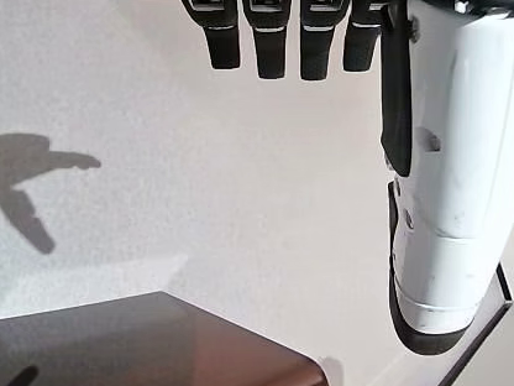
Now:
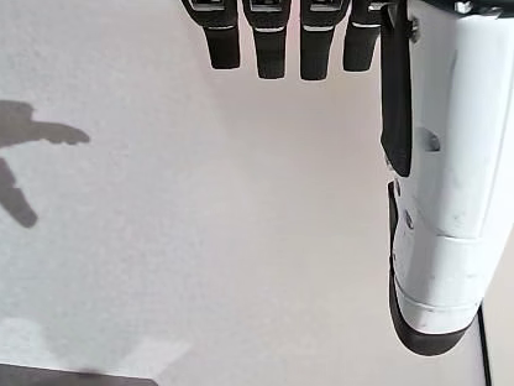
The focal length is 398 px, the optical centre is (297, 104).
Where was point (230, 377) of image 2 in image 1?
[237, 270]
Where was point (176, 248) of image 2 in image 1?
[147, 178]
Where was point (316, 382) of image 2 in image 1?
[321, 253]
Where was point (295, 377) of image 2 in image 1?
[300, 254]
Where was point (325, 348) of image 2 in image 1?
[322, 224]
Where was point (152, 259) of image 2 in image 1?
[126, 194]
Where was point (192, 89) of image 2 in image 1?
[111, 25]
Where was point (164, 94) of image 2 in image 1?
[83, 37]
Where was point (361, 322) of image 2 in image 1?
[351, 194]
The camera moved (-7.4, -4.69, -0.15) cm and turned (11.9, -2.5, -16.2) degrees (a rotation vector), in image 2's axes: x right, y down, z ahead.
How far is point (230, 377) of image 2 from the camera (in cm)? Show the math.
Match in image 1: (237, 270)
Lens distortion: small
With the camera's turn undone = (237, 270) rotated by (-11.9, 2.5, 16.2) degrees = (188, 350)
Shift in x = 188 - 230 = -42 px
Pixels from centre = 188 - 297 = -109 px
Depth = (focal length * move right - pixels from centre * move ahead) / shift = (398 * (-7.4) - (-109) * (-0.15)) / (-42) = (-2945.2 - 16.35) / (-42) = -2961.55 / (-42) = 70.5 cm
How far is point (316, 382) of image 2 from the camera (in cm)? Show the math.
Match in image 1: (321, 253)
Lens distortion: small
With the camera's turn undone = (321, 253) rotated by (-11.9, 2.5, 16.2) degrees = (282, 360)
Shift in x = 282 - 316 = -34 px
Pixels from centre = 282 - 297 = -15 px
Depth = (focal length * move right - pixels from centre * move ahead) / shift = (398 * (-7.4) - (-15) * (-0.15)) / (-34) = (-2945.2 - 2.25) / (-34) = -2947.45 / (-34) = 86.7 cm
